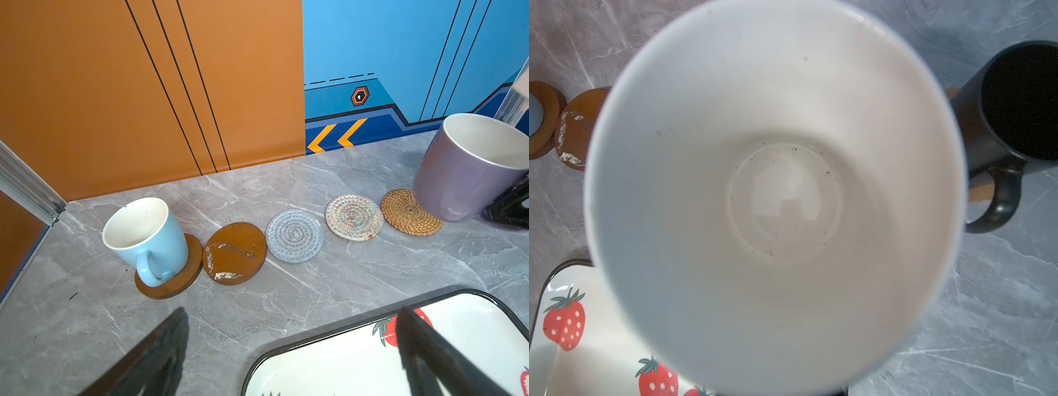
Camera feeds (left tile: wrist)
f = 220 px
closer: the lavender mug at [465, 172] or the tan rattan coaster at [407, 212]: The lavender mug
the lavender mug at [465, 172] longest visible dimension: 11.7 centimetres
